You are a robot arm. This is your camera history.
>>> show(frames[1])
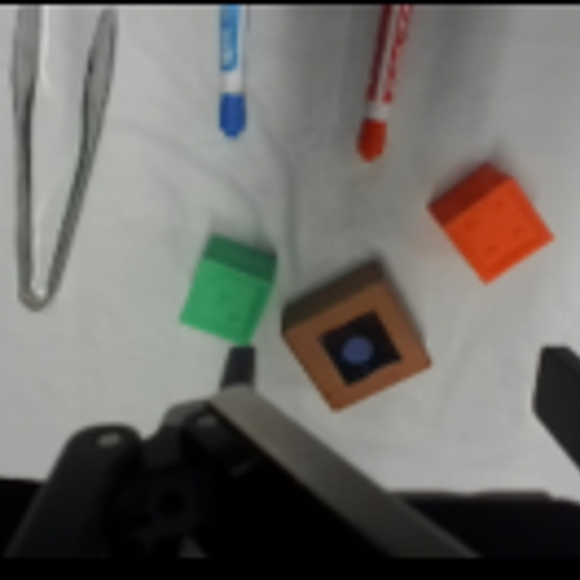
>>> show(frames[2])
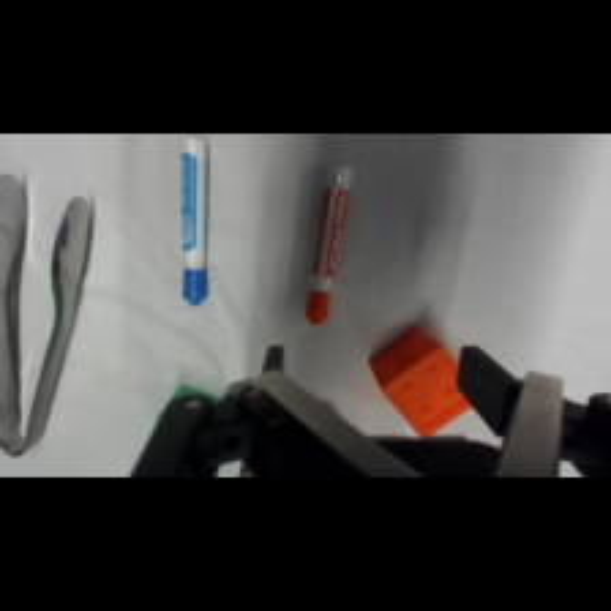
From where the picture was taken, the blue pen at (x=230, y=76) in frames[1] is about 368 millimeters away.
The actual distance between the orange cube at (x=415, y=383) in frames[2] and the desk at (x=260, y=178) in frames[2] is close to 198 millimeters.
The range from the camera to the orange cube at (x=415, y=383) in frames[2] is 249 millimeters.
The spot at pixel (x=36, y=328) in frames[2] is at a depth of 283 millimeters.
